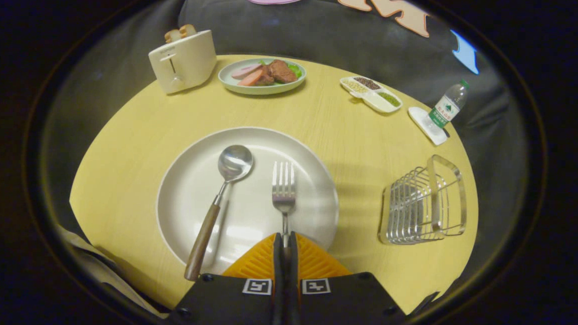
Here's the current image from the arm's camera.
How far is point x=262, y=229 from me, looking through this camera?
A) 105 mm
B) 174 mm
B
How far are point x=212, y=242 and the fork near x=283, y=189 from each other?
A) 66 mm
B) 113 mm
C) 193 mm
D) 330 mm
B
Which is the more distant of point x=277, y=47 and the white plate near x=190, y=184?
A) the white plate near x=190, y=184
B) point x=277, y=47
B
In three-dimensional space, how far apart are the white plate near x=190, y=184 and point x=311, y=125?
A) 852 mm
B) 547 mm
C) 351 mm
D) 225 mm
D
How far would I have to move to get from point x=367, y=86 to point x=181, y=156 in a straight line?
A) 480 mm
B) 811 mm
A
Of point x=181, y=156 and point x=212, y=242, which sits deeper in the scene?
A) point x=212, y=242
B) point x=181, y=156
B
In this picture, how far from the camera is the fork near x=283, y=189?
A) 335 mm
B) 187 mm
B
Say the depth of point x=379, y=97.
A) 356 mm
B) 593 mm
A
